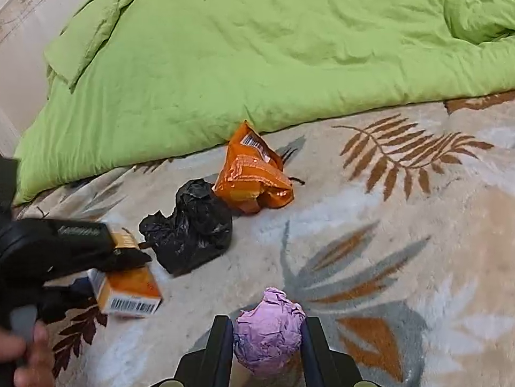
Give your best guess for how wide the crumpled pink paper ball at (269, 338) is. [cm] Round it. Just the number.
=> 3
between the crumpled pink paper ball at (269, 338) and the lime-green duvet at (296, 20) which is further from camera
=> lime-green duvet
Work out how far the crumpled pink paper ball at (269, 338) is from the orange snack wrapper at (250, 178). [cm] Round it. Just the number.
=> 17
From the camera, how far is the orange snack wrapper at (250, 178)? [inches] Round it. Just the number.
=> 10
